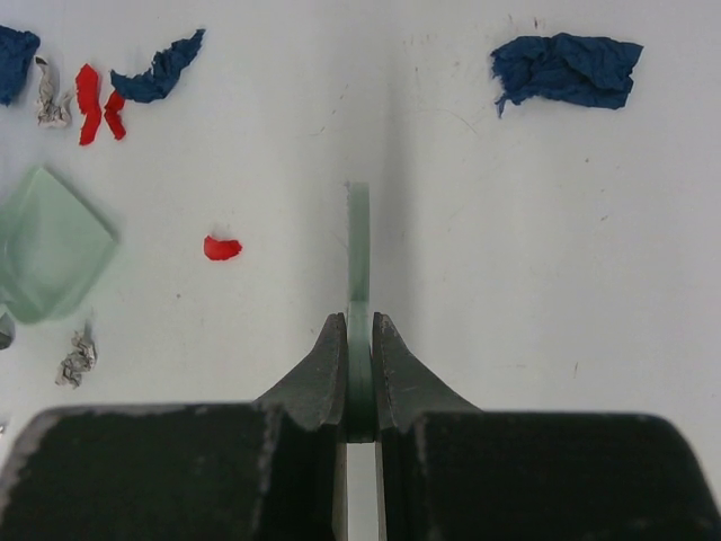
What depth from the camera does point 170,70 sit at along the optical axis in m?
0.44

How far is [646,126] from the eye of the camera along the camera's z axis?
34.4 cm

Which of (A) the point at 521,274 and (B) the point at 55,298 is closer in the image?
(A) the point at 521,274

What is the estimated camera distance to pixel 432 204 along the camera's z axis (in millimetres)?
379

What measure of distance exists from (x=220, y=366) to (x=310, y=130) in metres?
0.24

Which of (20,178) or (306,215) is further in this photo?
(20,178)

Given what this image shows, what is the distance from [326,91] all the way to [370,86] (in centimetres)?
4.2

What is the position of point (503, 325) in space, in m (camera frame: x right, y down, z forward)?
(0.112, 0.042, 0.358)

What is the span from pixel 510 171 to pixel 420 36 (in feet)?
0.49

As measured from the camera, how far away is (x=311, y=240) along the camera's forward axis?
40.2 centimetres

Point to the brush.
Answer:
(357, 248)

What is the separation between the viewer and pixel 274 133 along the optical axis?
16.50 inches

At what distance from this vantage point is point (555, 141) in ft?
1.18

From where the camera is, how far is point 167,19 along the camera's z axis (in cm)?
45.8

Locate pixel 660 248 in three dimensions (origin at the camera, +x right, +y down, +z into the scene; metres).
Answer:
(0.227, -0.019, 0.335)

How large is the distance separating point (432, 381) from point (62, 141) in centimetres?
54.8

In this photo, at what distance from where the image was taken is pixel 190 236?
17.01 inches

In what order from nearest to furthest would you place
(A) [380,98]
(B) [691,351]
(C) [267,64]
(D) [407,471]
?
(D) [407,471] → (B) [691,351] → (A) [380,98] → (C) [267,64]
